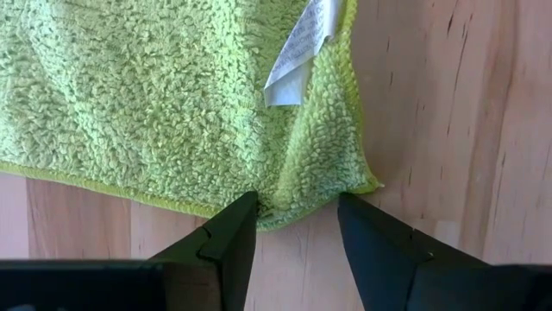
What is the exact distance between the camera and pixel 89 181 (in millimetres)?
106

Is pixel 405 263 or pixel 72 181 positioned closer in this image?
pixel 405 263

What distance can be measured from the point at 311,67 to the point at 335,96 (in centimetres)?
1.3

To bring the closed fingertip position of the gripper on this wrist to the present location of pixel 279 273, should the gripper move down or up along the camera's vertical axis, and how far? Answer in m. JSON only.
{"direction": "down", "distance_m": 0.026}

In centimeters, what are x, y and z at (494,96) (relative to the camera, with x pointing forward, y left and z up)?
(9.9, -7.8, 2.2)

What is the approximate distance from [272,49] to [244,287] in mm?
78

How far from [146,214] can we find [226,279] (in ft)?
0.206

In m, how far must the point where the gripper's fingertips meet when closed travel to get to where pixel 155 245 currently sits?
0.061

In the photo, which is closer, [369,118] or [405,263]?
[405,263]

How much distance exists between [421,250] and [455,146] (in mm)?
56

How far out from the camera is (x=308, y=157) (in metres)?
0.097

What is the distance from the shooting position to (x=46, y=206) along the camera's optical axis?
0.353 feet

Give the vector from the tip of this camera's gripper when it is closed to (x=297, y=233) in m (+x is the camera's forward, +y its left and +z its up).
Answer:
(-0.002, 0.003, -0.010)

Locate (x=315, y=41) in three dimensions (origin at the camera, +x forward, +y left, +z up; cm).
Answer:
(9.2, -1.2, 3.8)

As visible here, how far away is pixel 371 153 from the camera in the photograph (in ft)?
0.336

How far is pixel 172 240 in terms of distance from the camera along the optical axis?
0.359 ft

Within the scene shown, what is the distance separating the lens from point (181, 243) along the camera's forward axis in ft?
0.211

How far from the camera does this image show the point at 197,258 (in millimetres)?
58

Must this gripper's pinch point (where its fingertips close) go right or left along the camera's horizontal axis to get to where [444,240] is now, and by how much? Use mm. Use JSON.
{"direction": "right", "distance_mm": 53}

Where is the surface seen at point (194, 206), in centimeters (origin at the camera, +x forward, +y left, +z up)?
(10.7, 3.2, -1.9)

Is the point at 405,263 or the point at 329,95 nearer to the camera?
the point at 405,263

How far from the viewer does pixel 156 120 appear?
0.102 m

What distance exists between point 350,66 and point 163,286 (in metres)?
0.082

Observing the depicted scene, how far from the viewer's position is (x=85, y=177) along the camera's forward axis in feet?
0.347

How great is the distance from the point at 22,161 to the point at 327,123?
11.5 centimetres
